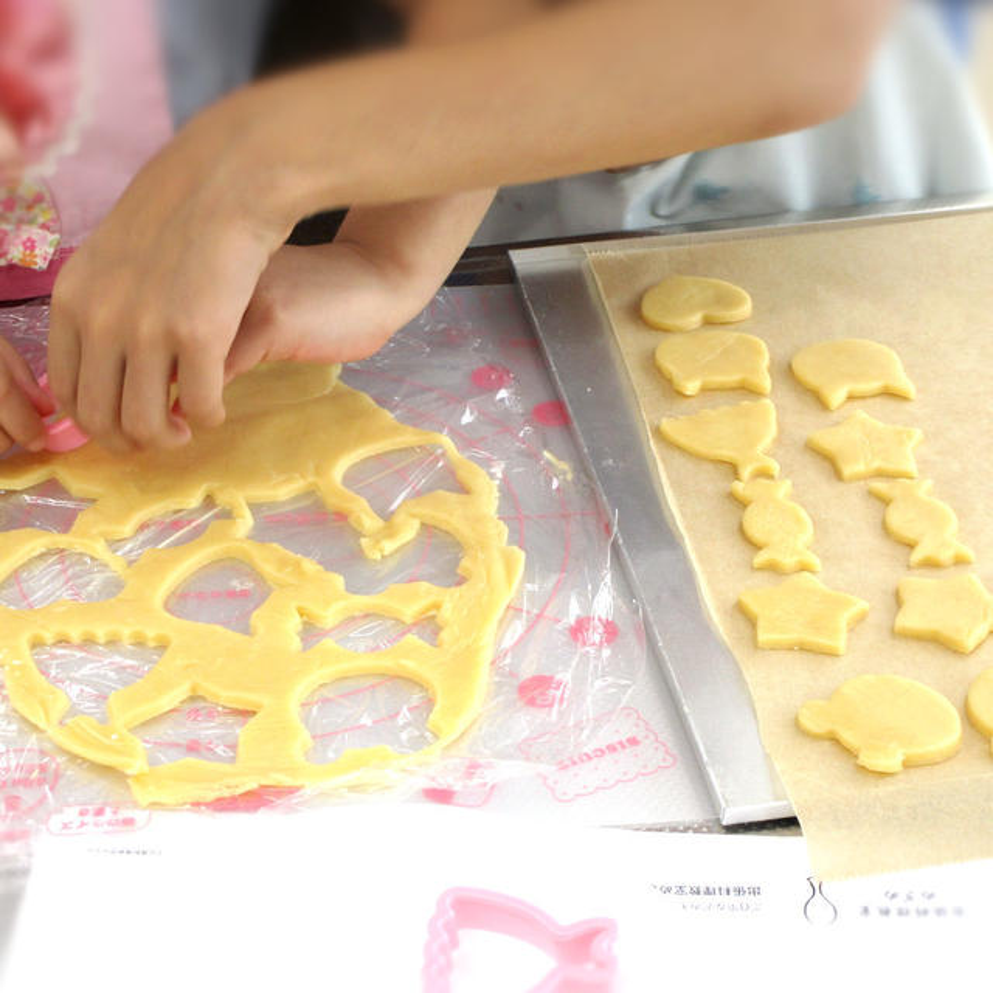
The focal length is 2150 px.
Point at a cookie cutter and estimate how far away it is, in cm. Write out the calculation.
Location: (61, 427)
Edges: (39, 377), (70, 450)
Apparent size = √((70 - 39)² + (450 - 377)²) = 79 px
True size ≈ 3.5 cm
Distance from the camera = focal length · true size / apparent size = 2150 · 3.5 / 79 = 95.3 cm
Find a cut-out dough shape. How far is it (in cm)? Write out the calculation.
Location: (886, 722)
Edges: (799, 709), (961, 733)
Apparent size = √((961 - 799)² + (733 - 709)²) = 164 px
True size ≈ 6.2 cm
Distance from the camera = focal length · true size / apparent size = 2150 · 6.2 / 164 = 81.3 cm
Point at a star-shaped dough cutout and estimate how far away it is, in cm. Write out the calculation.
Location: (802, 615)
Edges: (739, 605), (860, 619)
Apparent size = √((860 - 739)² + (619 - 605)²) = 122 px
True size ≈ 4.9 cm
Distance from the camera = focal length · true size / apparent size = 2150 · 4.9 / 122 = 86.4 cm
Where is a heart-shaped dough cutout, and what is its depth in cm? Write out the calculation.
Location: (694, 303)
Edges: (641, 306), (750, 301)
Apparent size = √((750 - 641)² + (306 - 301)²) = 109 px
True size ≈ 5.2 cm
Distance from the camera = focal length · true size / apparent size = 2150 · 5.2 / 109 = 102.6 cm
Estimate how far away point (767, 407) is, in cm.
96.9
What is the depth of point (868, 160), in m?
1.068
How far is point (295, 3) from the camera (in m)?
0.699
